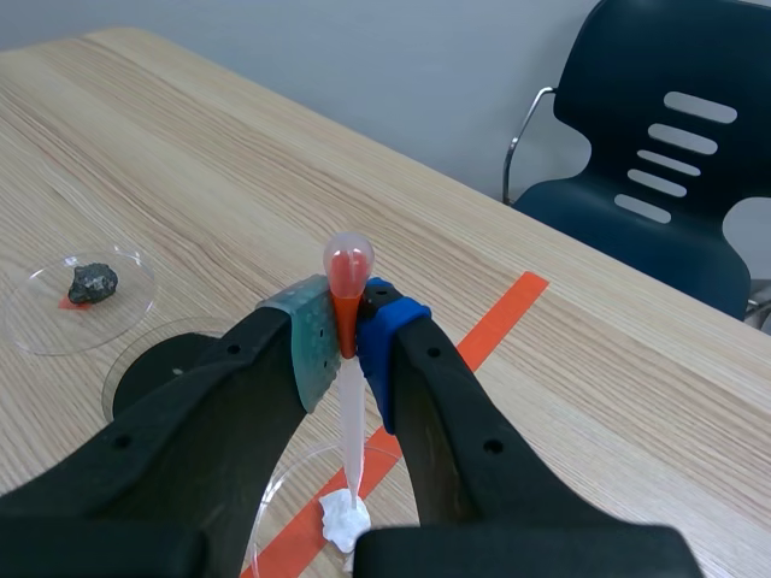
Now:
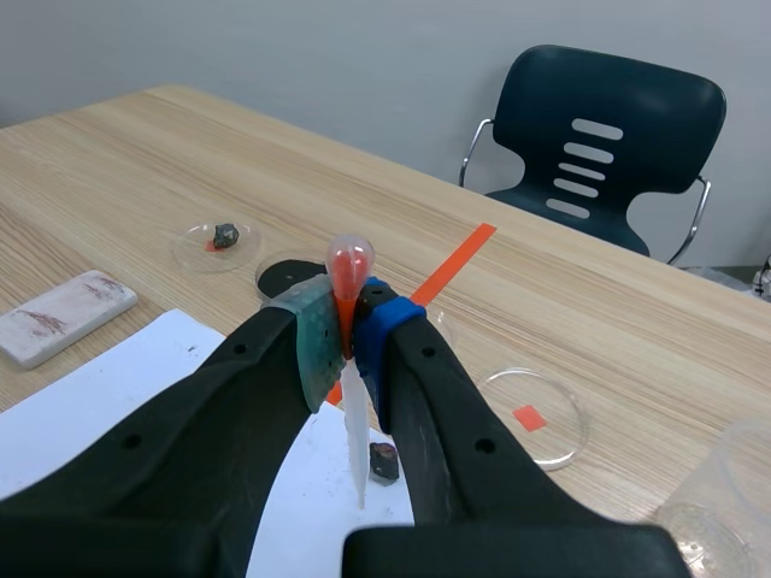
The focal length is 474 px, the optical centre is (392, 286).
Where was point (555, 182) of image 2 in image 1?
[630, 174]
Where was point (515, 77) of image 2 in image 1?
[590, 33]
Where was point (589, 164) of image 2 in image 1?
[681, 154]
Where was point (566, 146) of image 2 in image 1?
[652, 128]
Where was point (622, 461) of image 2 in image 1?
out of view
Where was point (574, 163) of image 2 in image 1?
[659, 151]
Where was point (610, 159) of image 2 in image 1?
[711, 149]
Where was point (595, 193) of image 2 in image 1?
[683, 191]
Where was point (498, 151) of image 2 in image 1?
[558, 128]
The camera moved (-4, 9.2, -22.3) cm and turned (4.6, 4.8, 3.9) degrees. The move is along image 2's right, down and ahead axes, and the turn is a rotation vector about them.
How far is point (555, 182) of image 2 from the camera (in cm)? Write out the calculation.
In image 1: (630, 174)
Lens distortion: small
Corrected for the turn = (630, 174) rotated by (-4.6, -4.8, -3.9) degrees = (572, 203)
Disparity in y = 203 - 182 = 21 px
Pixels from centre = 203 - 286 = -83 px
Depth = (focal length * move down - pixels from centre * move ahead) / disparity = (474 * 9.2 - (-83) * (-22.3)) / 21 = (4360.8 - 1850.9) / 21 = 2509.9 / 21 = 119.5 cm
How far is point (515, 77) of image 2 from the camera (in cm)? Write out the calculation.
In image 1: (590, 33)
Lens distortion: small
Corrected for the turn = (590, 33) rotated by (-4.6, -4.8, -3.9) degrees = (523, 76)
Disparity in x = 523 - 515 = 8 px, too small to triangulate
Depth by eye ~ 102.5 cm
